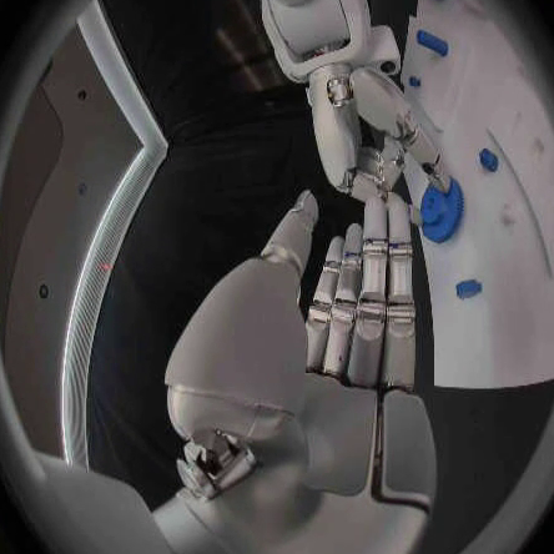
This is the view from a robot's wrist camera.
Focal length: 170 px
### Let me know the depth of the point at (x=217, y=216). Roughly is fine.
Around 84 cm

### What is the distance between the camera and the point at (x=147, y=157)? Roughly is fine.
Around 116 cm

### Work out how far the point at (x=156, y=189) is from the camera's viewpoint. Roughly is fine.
Around 114 cm

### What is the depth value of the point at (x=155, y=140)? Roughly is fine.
Around 119 cm

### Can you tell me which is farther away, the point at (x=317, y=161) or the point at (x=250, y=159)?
The point at (x=250, y=159)

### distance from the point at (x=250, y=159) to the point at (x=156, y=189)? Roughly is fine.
Around 86 cm

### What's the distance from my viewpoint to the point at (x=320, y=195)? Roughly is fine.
Around 72 cm

